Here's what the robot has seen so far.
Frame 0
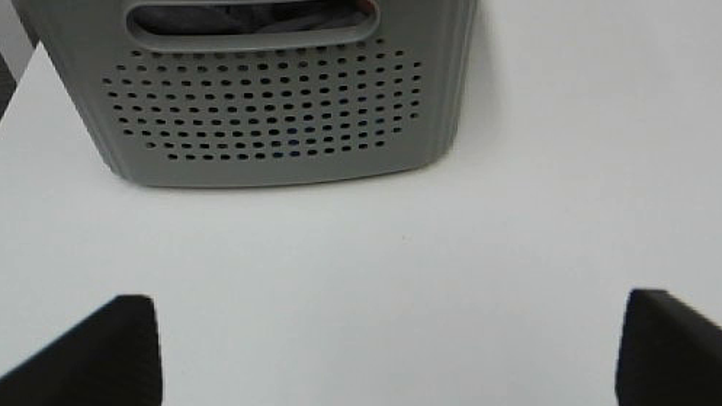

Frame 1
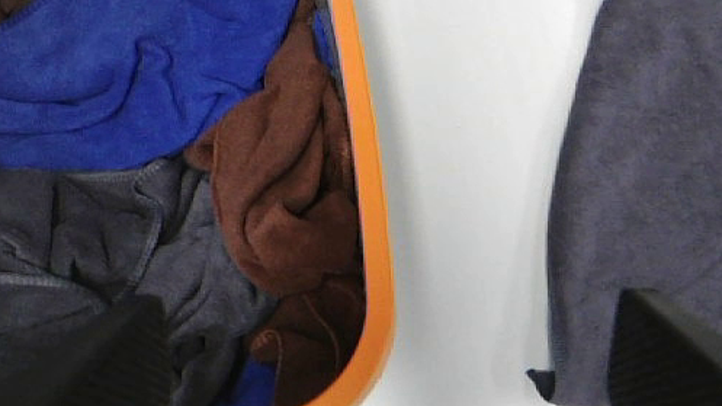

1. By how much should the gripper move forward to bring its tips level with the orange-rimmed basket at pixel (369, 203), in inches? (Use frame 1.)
5.6
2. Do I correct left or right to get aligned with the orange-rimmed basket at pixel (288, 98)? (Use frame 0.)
left
